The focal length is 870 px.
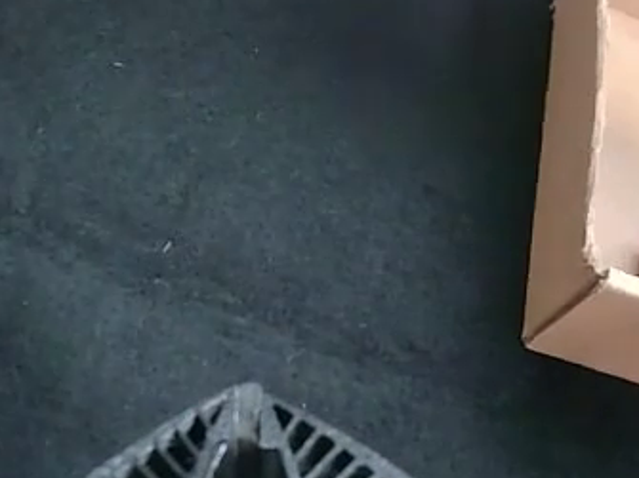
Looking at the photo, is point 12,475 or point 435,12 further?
point 435,12

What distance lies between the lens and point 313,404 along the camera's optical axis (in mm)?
202

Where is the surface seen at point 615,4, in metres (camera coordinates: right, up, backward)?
(0.106, 0.084, -0.315)

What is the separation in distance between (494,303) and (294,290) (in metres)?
0.056

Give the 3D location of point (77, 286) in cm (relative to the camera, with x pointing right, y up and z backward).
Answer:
(-5.7, -1.1, -20.4)

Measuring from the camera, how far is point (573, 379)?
0.743 ft

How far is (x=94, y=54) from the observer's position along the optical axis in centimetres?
24.7

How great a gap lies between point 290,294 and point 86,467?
0.066 m

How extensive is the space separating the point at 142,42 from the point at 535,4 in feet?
0.479

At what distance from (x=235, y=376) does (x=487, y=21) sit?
16.7 centimetres

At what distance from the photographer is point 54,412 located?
0.610ft

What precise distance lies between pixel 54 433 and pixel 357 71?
14.6cm

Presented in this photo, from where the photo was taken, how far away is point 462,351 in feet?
0.730

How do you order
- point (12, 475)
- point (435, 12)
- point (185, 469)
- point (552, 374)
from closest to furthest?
point (185, 469) < point (12, 475) < point (552, 374) < point (435, 12)

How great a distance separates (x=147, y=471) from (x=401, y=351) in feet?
0.388

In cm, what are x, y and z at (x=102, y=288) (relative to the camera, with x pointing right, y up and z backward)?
(-5.2, -1.2, -20.6)

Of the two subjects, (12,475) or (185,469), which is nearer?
(185,469)

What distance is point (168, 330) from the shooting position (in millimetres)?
204

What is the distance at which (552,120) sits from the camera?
272mm

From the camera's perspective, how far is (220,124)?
0.245 metres

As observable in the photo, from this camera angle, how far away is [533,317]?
0.746ft

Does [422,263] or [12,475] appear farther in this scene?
[422,263]

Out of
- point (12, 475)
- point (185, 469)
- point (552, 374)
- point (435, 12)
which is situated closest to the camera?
point (185, 469)
